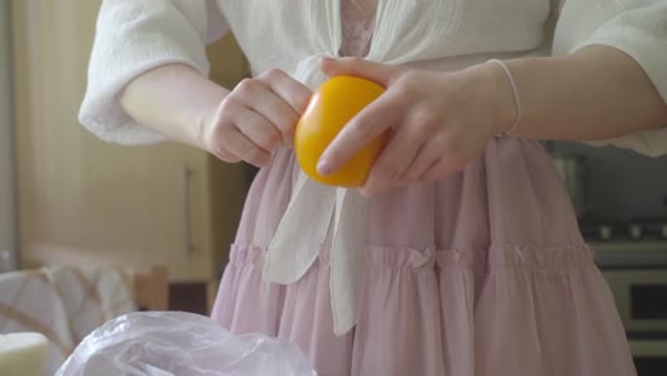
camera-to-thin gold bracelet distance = 37.1 inches
